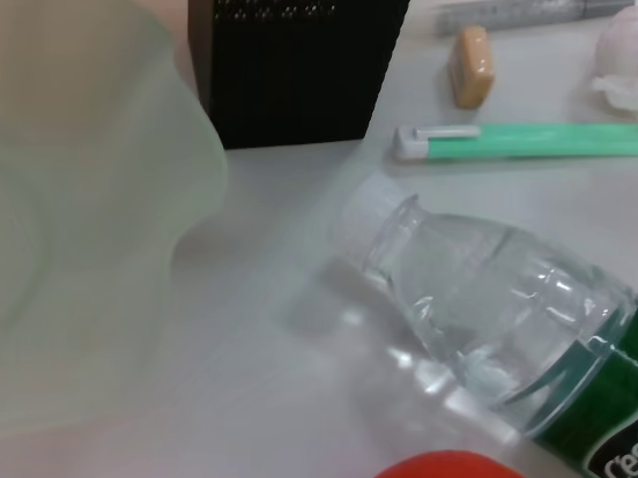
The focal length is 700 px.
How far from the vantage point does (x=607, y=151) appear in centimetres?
33.0

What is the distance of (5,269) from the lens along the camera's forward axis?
0.260 meters

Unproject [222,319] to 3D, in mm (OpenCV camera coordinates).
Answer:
(-36, 30, 263)

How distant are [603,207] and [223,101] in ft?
0.569

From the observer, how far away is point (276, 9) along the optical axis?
0.247m

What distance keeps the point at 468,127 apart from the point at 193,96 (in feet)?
0.429

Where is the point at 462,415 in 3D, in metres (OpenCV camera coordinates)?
(0.052, 0.064, 0.258)

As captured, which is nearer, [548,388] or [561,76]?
[548,388]

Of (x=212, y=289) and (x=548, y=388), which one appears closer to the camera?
(x=548, y=388)

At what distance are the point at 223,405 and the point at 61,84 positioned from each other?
0.476 ft

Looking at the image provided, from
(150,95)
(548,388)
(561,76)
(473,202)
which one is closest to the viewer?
(548,388)

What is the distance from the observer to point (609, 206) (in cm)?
32.0

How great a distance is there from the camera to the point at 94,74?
27.6cm

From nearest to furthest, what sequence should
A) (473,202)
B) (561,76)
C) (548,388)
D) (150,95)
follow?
1. (548,388)
2. (150,95)
3. (473,202)
4. (561,76)

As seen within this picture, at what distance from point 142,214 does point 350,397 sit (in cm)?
10.1

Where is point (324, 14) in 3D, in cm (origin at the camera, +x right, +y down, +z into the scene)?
(0.2, -8.0, 25.3)

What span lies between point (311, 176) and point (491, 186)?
0.264ft

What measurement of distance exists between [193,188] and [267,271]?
2.37 inches

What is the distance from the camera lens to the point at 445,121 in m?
0.333

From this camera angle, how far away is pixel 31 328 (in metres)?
0.249

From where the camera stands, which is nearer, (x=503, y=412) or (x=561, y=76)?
(x=503, y=412)

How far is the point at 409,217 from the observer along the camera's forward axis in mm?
246

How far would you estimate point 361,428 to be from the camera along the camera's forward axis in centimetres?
24.9
